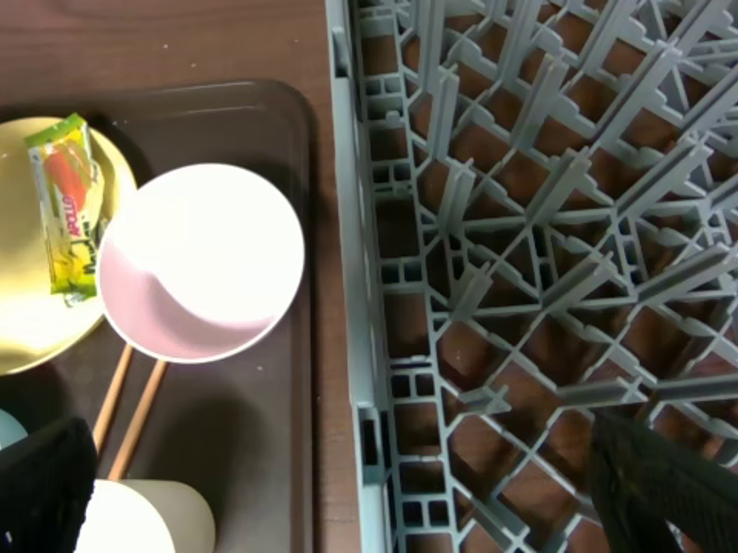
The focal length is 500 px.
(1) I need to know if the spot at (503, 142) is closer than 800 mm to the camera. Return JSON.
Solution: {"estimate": true}
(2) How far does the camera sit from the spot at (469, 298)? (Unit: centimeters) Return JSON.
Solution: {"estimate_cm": 24.5}
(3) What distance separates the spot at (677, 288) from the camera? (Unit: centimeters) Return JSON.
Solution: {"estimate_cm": 25.7}
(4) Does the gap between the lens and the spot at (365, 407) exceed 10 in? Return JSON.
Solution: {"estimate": false}
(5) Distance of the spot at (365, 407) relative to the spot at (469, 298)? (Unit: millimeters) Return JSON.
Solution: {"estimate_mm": 78}
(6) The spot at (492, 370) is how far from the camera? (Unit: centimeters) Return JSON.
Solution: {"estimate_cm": 28.7}
